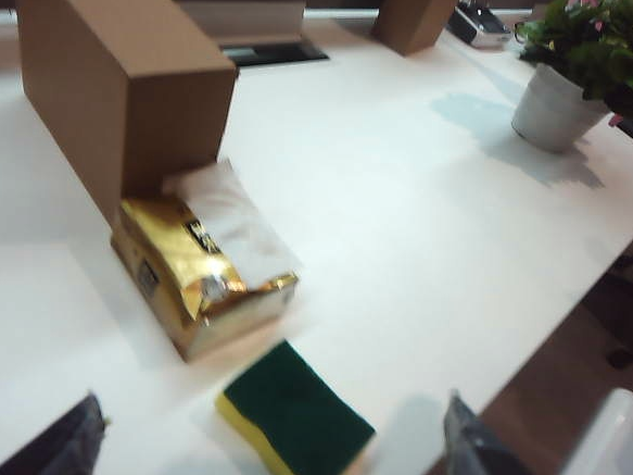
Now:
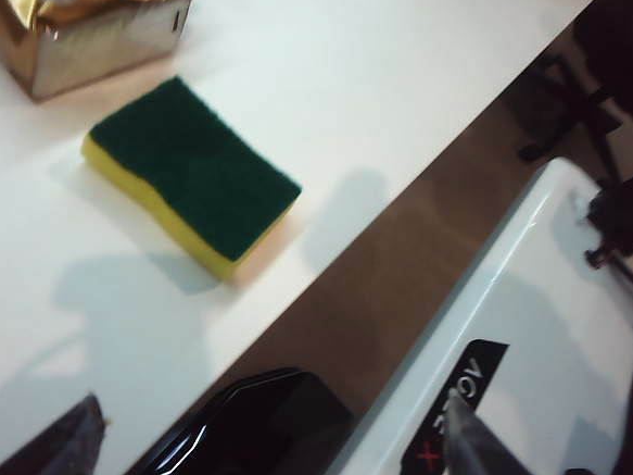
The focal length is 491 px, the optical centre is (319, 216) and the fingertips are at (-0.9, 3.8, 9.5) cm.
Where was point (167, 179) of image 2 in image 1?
[272, 425]
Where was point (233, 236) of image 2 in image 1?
[319, 473]
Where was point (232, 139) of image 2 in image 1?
[322, 388]
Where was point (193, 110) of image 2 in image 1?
[295, 366]
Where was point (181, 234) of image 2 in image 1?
[280, 471]
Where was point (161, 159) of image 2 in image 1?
[270, 408]
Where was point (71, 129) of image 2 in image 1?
[207, 382]
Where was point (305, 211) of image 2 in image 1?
[377, 448]
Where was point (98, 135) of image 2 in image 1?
[229, 392]
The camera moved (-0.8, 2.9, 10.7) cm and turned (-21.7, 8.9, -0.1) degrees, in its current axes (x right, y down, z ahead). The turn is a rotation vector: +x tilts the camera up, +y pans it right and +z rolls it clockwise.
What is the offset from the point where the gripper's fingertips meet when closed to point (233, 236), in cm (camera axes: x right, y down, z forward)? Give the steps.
Same point in image 1: (319, 473)
Lens distortion: small
Without the rotation = (319, 473) rotated by (21.7, -8.9, 0.1) degrees = (245, 268)
Disparity in y = 268 - 236 = 32 px
Pixels from centre = 268 - 216 = 52 px
Depth = (focal length · move down - pixels from centre · move ahead) / disparity = (491 · 2.9 - 52 · 10.7) / 32 = (1423.9 - 556.4) / 32 = 867.5 / 32 = 27.1 cm
Right of the camera = (x - centre x) · depth / focal length = (233 - 319) · 27.1 / 491 = -4.7 cm
Down from the camera = (y - centre y) · depth / focal length = (236 - 216) · 27.1 / 491 = 1.1 cm
Offset = (right, down, depth) - fingertips = (-4.7, 1.1, 27.1) - (-0.9, 3.8, 9.5) = (-3.8, -2.7, 17.6) cm
Between the fingers? no
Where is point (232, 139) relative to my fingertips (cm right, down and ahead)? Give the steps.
Same point in image 1: (322, 388)
Lens distortion: small
Without the rotation = (322, 388) rotated by (21.7, -8.9, 0.1) degrees = (246, 196)
Disparity in y = 196 - 139 = 57 px
Pixels from centre = 196 - 216 = -20 px
Depth = (focal length · move down - pixels from centre · move ahead) / disparity = (491 · 2.9 - (-20) · 10.7) / 57 = (1423.9 - (-214)) / 57 = 1637.9 / 57 = 28.7 cm
Right of the camera = (x - centre x) · depth / focal length = (232 - 319) · 28.7 / 491 = -5.1 cm
Down from the camera = (y - centre y) · depth / focal length = (139 - 216) · 28.7 / 491 = -4.5 cm
Offset = (right, down, depth) - fingertips = (-5.1, -4.5, 28.7) - (-0.9, 3.8, 9.5) = (-4.2, -8.3, 19.2) cm
Between the fingers? no
